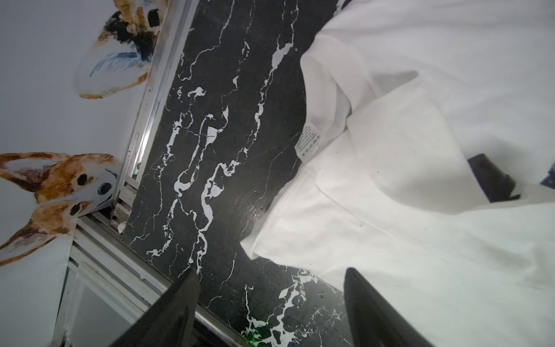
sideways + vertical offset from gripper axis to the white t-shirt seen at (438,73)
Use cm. Right: 14.1cm / up: 8.2cm.
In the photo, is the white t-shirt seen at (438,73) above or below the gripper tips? Above.
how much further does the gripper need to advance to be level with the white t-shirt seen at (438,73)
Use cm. 11.8cm.
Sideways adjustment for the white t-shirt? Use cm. Right: 14.1cm.
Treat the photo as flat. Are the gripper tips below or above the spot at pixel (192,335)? Above.
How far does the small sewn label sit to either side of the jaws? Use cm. Right: 3.2cm.
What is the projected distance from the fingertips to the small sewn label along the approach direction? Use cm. 11.4cm.
